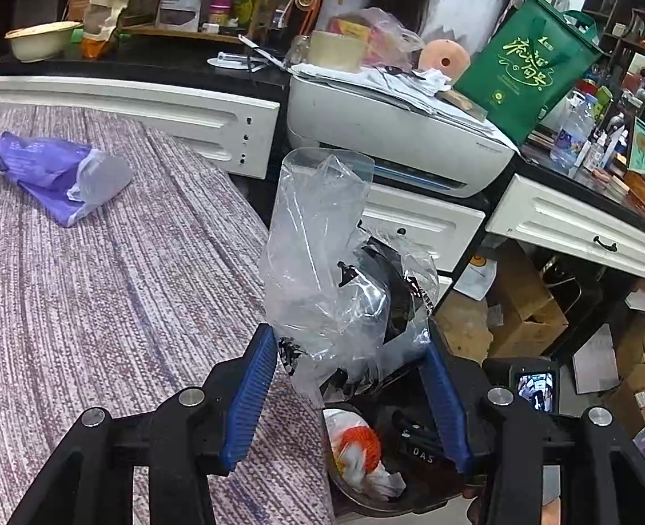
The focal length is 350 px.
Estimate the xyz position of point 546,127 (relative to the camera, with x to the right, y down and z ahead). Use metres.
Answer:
(0.607, -0.360, 0.761)

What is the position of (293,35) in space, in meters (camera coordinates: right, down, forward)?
(-0.082, -0.552, 0.729)

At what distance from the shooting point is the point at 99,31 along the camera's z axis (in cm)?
46.9

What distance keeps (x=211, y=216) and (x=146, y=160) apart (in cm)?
12.6

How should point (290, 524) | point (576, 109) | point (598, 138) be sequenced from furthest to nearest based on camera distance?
point (598, 138)
point (576, 109)
point (290, 524)

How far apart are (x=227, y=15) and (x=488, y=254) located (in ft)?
3.363

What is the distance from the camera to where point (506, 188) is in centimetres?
64.6

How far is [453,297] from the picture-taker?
1010mm

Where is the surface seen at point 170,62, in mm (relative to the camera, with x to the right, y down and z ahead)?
(-294, -366, 536)

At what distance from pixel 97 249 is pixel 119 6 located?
1.853 ft

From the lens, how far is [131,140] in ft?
1.180

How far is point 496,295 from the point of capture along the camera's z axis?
109.1cm

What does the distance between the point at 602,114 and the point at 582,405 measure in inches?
45.31

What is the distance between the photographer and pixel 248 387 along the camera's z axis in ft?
0.283

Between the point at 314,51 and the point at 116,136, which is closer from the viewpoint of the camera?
the point at 116,136

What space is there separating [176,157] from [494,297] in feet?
3.568

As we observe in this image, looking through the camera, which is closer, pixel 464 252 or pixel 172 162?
pixel 172 162

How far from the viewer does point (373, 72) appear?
56.5 centimetres

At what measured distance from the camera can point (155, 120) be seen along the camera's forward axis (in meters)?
0.550

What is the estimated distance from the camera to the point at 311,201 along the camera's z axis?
0.117 metres

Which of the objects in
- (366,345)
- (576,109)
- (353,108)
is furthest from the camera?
(576,109)

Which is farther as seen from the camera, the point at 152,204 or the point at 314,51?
the point at 314,51

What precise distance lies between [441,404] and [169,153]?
1.234 feet
